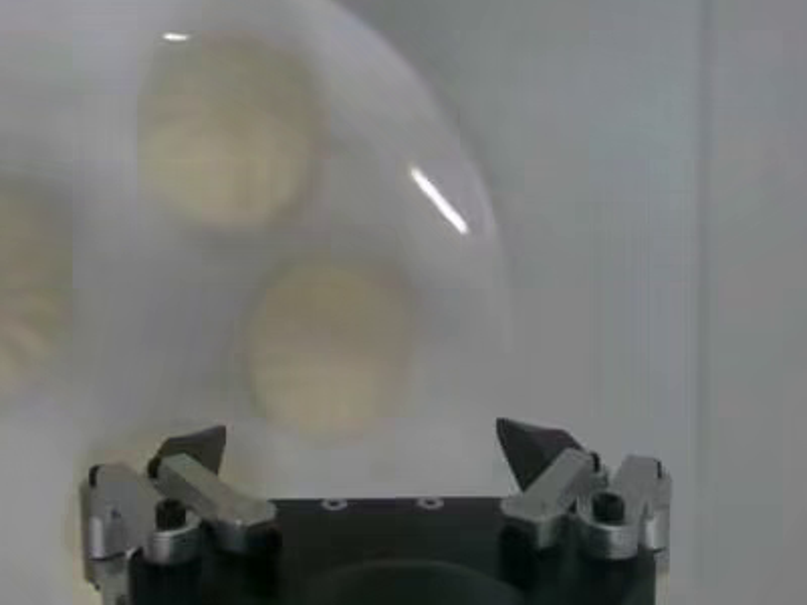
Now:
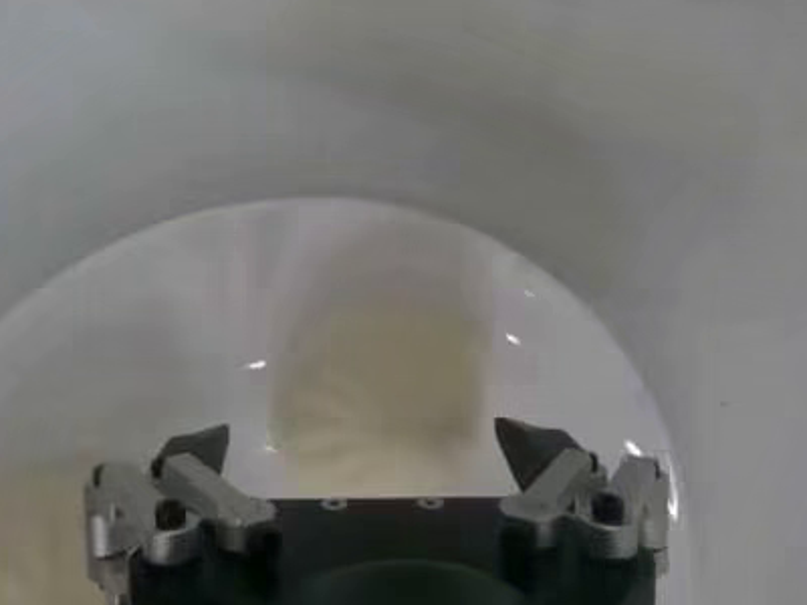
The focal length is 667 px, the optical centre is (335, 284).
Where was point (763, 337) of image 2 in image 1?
[554, 108]
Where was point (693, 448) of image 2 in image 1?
[508, 198]
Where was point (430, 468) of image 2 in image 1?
[286, 202]
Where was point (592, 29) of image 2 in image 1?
out of view
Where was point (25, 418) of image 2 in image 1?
out of view
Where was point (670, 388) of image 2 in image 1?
[484, 146]
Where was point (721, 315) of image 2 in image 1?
[519, 88]
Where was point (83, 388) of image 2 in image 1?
out of view
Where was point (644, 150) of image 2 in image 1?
out of view
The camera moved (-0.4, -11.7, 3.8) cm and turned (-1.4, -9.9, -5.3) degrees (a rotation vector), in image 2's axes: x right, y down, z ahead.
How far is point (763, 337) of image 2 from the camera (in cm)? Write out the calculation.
Match in image 1: (554, 108)
Lens distortion: small
Without the rotation = (554, 108) rotated by (1.4, 9.9, 5.3) degrees = (711, 104)
Parallax in y = 104 - 337 = -233 px
Pixels from centre = 104 - 284 = -180 px
Depth = (focal length * move down - pixels from centre * move ahead) / parallax = (667 * (-11.7) - (-180) * 3.8) / (-233) = (-7803.9 - (-684)) / (-233) = -7119.9 / (-233) = 30.6 cm
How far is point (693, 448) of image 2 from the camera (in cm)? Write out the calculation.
Match in image 1: (508, 198)
Lens distortion: small
Without the rotation = (508, 198) rotated by (1.4, 9.9, 5.3) degrees = (648, 198)
Parallax in y = 198 - 448 = -250 px
Pixels from centre = 198 - 284 = -86 px
Depth = (focal length * move down - pixels from centre * move ahead) / parallax = (667 * (-11.7) - (-86) * 3.8) / (-250) = (-7803.9 - (-326.8)) / (-250) = -7477.1 / (-250) = 29.9 cm
